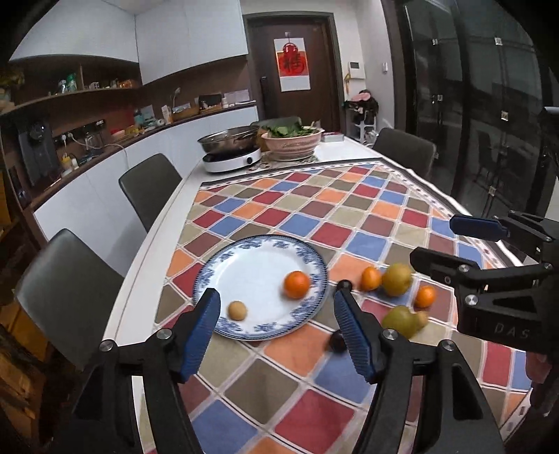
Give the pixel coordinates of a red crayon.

Not in the image

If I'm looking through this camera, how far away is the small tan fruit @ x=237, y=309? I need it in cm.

27.9

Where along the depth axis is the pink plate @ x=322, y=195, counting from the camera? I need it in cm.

Not in view

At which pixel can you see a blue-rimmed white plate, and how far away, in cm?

x=244, y=258, 38.9 centimetres

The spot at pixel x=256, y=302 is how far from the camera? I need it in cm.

31.0

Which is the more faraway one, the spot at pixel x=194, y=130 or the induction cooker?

spot at pixel x=194, y=130

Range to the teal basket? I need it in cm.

Not visible

